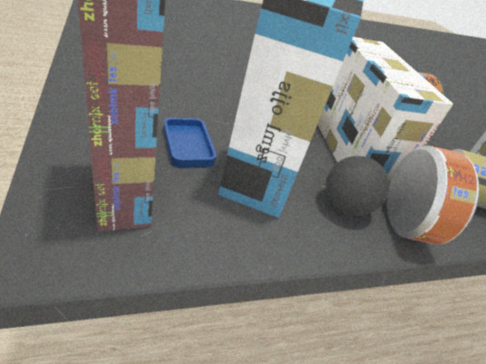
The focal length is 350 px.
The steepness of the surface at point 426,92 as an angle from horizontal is 0 deg.
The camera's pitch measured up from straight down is 50 deg.
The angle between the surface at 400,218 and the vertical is 0 deg.
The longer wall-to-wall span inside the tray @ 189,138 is 3 inches.
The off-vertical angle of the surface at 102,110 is 0 deg.
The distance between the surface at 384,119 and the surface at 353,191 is 3 inches.
